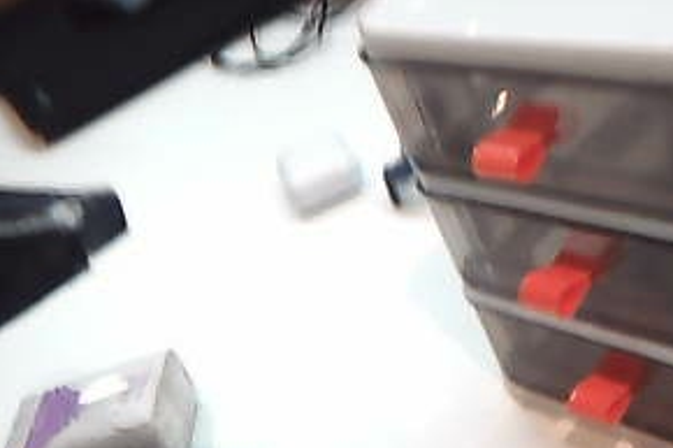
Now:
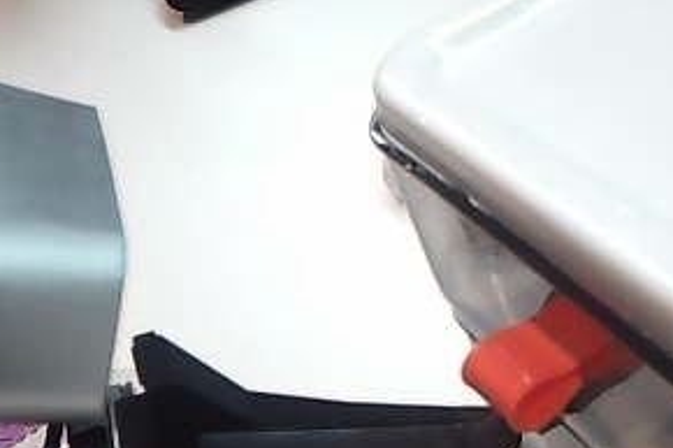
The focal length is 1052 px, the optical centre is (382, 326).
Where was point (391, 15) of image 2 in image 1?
[236, 104]
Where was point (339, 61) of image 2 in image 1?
[207, 139]
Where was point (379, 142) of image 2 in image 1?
[370, 62]
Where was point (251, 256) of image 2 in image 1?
[191, 284]
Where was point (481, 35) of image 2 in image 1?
out of view
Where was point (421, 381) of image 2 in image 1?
[370, 320]
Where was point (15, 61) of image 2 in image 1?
out of view
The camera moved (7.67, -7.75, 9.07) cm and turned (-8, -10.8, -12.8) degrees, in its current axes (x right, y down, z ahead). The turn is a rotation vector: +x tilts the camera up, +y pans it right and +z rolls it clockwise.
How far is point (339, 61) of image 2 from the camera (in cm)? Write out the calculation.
Same point in image 1: (207, 139)
Lens distortion: small
Corrected for the turn = (207, 139) rotated by (8, 10.8, 12.8) degrees = (466, -27)
Disparity in x = 466 - 339 = 127 px
Pixels from centre = 466 - 382 = 84 px
Depth = (focal length * move right - pixels from centre * move ahead) / disparity = (1052 * 7.67 - 84 * 9.07) / 127 = (8068.84 - 761.88) / 127 = 7306.96 / 127 = 57.5 cm
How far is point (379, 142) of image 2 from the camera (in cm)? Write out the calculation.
Same point in image 1: (370, 62)
Lens distortion: small
Corrected for the turn = (370, 62) rotated by (8, 10.8, 12.8) degrees = (654, -81)
Disparity in x = 654 - 379 = 275 px
Pixels from centre = 654 - 382 = 272 px
Depth = (focal length * move right - pixels from centre * move ahead) / disparity = (1052 * 7.67 - 272 * 9.07) / 275 = (8068.84 - 2467.04) / 275 = 5601.8 / 275 = 20.4 cm
